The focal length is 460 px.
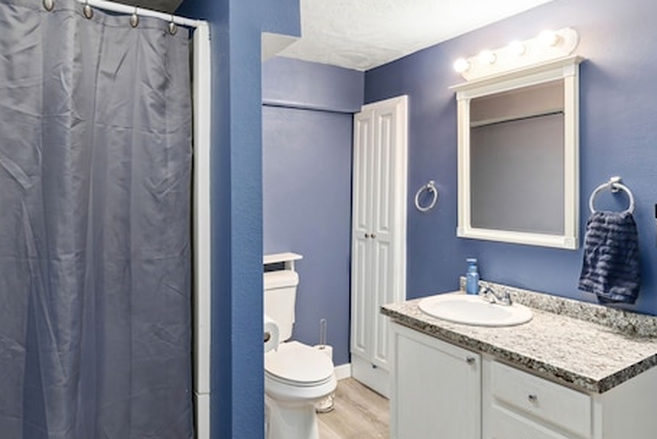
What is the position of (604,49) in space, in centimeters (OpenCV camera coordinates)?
(114, -71, 185)

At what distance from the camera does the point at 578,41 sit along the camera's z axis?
1928 millimetres

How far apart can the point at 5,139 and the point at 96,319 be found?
0.62 meters

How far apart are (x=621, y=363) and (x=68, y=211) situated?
1819 mm

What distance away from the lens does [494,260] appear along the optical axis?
2348 mm

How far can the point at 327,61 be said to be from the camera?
298 centimetres

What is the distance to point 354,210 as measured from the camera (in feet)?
10.7

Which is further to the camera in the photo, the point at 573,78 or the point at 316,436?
the point at 316,436

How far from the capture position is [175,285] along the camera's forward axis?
1.61 m

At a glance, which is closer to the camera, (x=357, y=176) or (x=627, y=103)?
(x=627, y=103)

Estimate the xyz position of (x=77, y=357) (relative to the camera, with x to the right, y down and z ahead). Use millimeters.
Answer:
(-774, 423, 1442)

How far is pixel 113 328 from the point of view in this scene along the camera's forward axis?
1.53 metres

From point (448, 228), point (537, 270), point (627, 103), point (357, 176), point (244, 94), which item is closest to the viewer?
point (244, 94)

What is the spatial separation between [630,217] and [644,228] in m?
0.07

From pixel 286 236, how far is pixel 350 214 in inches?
20.7

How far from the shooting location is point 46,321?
1417mm

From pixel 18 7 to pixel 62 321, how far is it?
954mm

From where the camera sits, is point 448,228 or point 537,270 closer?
point 537,270

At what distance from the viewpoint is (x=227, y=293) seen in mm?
1550

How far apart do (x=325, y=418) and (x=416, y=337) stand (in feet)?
3.41

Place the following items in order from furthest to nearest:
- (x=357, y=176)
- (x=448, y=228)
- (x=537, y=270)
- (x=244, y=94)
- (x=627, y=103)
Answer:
(x=357, y=176) → (x=448, y=228) → (x=537, y=270) → (x=627, y=103) → (x=244, y=94)

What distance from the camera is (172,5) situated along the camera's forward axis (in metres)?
2.07

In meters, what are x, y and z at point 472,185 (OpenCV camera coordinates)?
(0.78, -0.19, 2.44)
